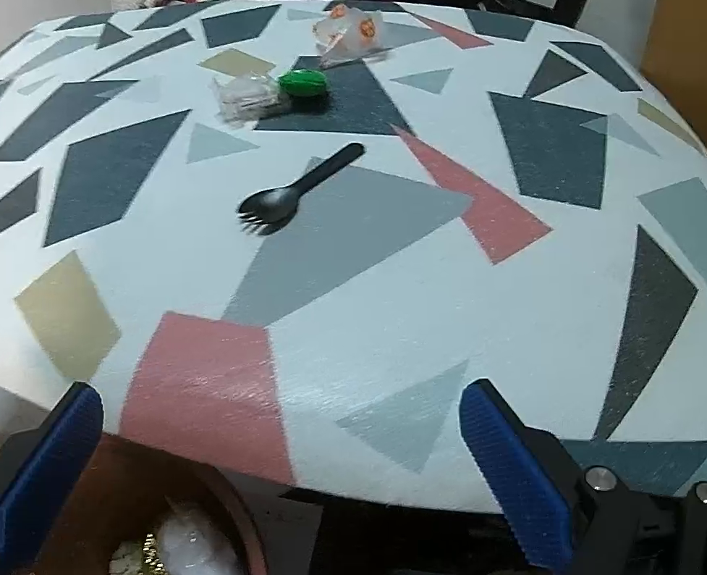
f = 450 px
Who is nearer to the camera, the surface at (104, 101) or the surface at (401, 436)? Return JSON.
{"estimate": "surface at (401, 436)"}

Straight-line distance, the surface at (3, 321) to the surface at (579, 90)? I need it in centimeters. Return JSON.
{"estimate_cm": 51.2}

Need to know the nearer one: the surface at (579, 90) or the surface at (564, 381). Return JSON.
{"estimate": "surface at (564, 381)"}

